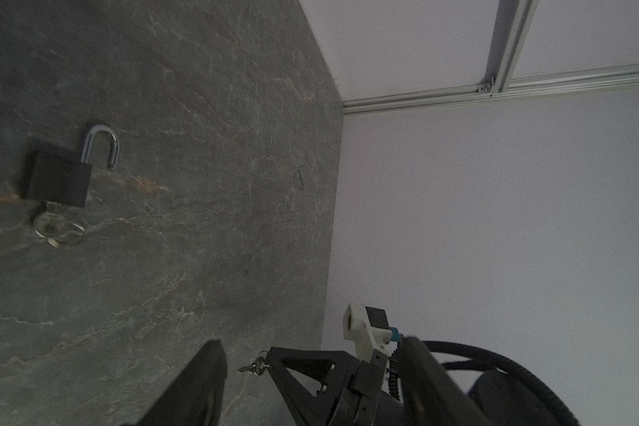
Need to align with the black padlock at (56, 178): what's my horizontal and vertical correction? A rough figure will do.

Left 6 inches; up 1 inch

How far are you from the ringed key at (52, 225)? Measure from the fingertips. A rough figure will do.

7 inches

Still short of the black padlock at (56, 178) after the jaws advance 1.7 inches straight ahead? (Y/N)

Y

